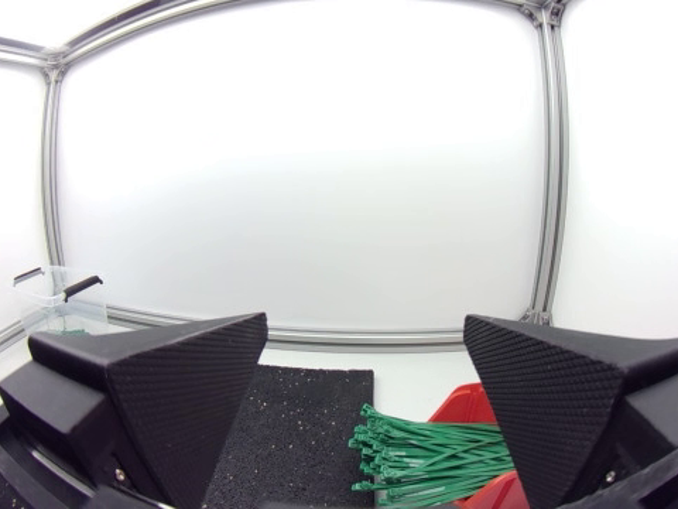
does the point at (205, 313) exceed 400 mm in distance from the camera
a. Yes
b. No
=> a
Which object has the greater depth, the point at (240, 434) or the point at (560, 180)?
a. the point at (240, 434)
b. the point at (560, 180)
=> b
For the point at (584, 45) and the point at (228, 154), which is farther from the camera?
a. the point at (228, 154)
b. the point at (584, 45)
=> a
quick check: the point at (572, 252) or the point at (271, 427) closer to cam?
a. the point at (572, 252)
b. the point at (271, 427)
=> b
how far is it the point at (271, 427) to the point at (240, 434)
a. 23 mm
b. 5 mm
c. 48 mm
d. 11 mm
=> c
